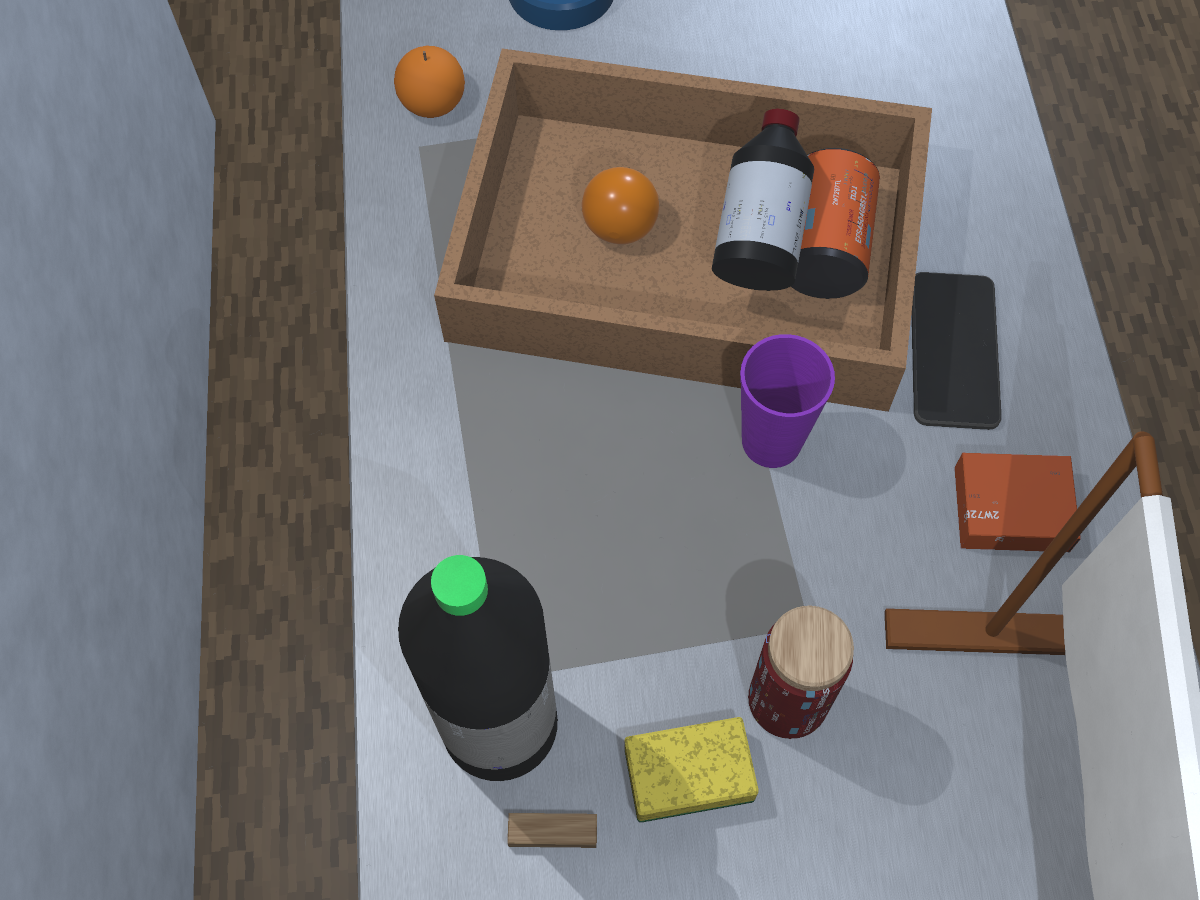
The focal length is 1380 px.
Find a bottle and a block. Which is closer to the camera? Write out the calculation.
Bottle: at (482, 665), depth ≈ 80.0 cm
Block: at (552, 830), depth ≈ 99.3 cm
Depths: 80.0 < 99.3
Closer to the camera: bottle
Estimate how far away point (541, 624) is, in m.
0.829
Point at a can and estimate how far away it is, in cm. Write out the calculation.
Location: (838, 224)
Edges: (827, 298), (845, 149)
Size in pixels = √((845 − 827)² + (298 − 149)²) = 150 px
Real size ≈ 12.6 cm
Distance = focal length × real size / size in pixels = 1380 × 12.6 / 150 = 115.9 cm
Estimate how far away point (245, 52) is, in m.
2.192
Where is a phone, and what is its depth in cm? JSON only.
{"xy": [955, 351], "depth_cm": 116.7}
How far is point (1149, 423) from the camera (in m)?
1.899
